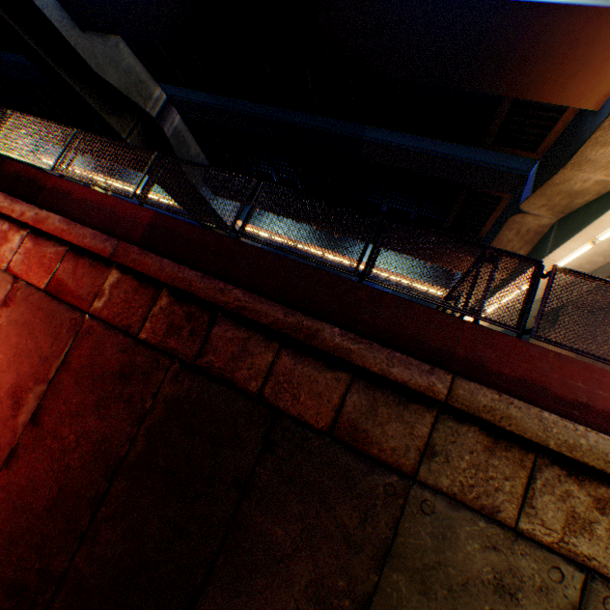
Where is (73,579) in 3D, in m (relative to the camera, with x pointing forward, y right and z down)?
(4.57, -3.41, 4.06)

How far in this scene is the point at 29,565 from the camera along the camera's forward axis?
15.6 ft

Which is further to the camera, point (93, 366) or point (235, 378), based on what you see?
point (93, 366)

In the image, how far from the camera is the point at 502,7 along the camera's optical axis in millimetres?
6391

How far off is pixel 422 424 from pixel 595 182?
354 inches

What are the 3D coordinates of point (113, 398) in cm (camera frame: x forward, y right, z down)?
(520, -321, 157)

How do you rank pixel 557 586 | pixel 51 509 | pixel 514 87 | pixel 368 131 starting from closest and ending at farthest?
pixel 557 586
pixel 51 509
pixel 514 87
pixel 368 131

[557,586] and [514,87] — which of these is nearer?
[557,586]

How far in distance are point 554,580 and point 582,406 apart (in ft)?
6.70

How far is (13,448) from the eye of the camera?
533 cm

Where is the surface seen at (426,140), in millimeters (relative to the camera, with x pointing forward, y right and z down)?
(14429, 5672, -7680)

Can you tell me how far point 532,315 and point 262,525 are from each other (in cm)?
1892

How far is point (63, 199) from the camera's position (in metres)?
6.84

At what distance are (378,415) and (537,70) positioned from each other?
28.6 feet

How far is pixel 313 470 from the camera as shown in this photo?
429cm

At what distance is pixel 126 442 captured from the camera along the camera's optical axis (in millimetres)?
4956

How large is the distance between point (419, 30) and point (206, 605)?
11.8m

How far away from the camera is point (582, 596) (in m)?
3.42

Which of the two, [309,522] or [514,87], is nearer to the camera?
[309,522]

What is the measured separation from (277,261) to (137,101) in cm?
1550

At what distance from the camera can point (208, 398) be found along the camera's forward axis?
15.9 ft

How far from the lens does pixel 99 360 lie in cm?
542

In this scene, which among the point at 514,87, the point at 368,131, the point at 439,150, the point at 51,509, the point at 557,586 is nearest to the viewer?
the point at 557,586
